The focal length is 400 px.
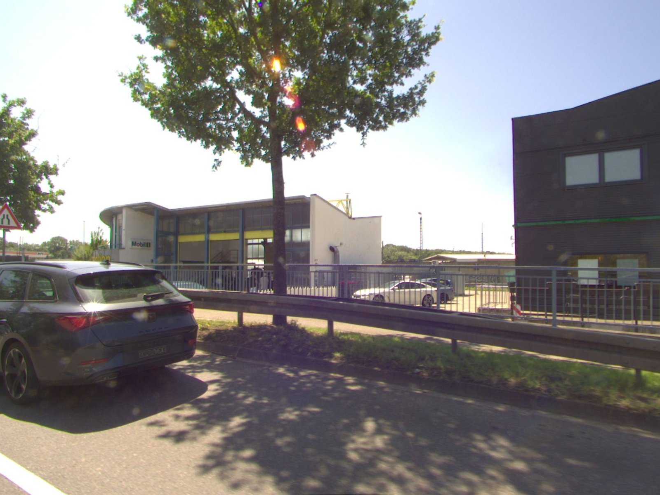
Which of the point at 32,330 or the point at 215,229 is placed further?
the point at 215,229

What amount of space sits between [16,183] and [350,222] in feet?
62.6

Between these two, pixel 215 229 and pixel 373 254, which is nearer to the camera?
pixel 215 229

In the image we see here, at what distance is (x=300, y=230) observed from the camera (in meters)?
25.0

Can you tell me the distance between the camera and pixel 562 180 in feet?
46.6

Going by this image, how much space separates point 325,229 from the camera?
25443 millimetres

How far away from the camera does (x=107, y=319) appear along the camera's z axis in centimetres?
420

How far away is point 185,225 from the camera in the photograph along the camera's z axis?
32488 millimetres

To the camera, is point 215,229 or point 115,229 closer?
point 215,229

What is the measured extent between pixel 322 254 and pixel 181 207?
11380 mm

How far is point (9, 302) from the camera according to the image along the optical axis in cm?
464

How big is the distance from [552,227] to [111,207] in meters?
28.8

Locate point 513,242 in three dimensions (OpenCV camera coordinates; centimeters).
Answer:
(688, -17, 1496)

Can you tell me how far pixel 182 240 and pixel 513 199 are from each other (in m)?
23.3

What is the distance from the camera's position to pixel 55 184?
15.3m

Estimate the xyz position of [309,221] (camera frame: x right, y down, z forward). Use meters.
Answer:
(-1.19, -1.50, 24.42)

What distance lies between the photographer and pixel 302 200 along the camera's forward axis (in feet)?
81.2

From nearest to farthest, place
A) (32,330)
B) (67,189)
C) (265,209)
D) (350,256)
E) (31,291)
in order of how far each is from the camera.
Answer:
(32,330) → (31,291) → (67,189) → (265,209) → (350,256)

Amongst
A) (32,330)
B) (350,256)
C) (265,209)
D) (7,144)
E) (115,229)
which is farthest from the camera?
(115,229)

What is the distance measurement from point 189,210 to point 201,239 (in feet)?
6.89

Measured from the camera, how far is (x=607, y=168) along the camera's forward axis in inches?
538

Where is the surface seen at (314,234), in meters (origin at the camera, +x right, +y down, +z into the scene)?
(-0.90, -0.77, 24.40)

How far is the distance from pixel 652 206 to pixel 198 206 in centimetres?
2478
